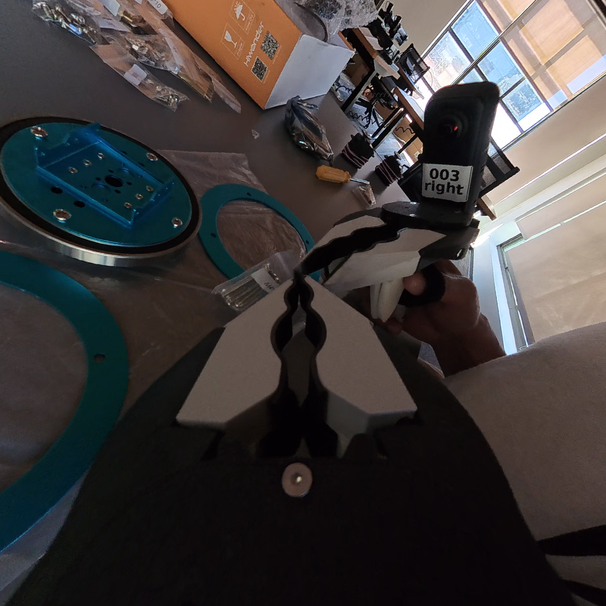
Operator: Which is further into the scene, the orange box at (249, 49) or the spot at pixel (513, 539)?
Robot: The orange box at (249, 49) is the farther one.
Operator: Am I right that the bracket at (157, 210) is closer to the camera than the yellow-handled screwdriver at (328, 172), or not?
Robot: Yep.
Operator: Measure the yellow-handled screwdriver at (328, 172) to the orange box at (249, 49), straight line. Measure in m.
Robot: Straight line: 0.156 metres.
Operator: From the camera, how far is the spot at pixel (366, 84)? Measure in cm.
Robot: That's 214.6 centimetres.
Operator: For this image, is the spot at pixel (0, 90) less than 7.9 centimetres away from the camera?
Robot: Nope.
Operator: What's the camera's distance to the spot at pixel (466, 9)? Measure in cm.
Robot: Depth: 422.1 centimetres.
